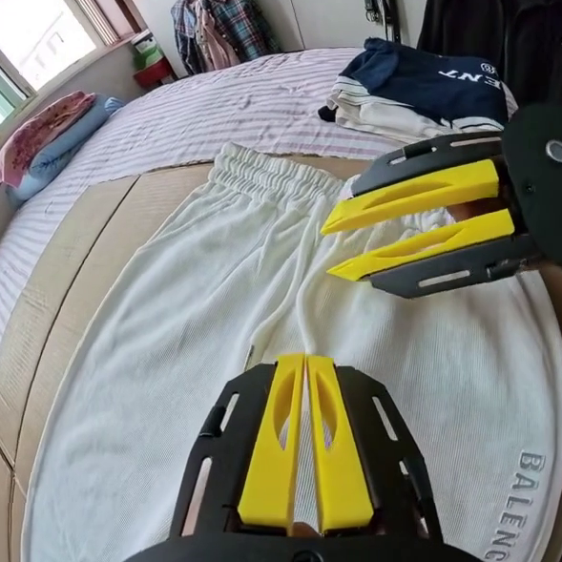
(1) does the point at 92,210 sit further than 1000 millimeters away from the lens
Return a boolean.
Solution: False
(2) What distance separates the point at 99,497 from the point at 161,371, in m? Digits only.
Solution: 0.230
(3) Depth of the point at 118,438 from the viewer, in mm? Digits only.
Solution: 301
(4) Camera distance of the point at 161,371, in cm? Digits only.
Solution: 33.6
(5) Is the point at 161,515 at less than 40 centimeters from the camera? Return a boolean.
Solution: True
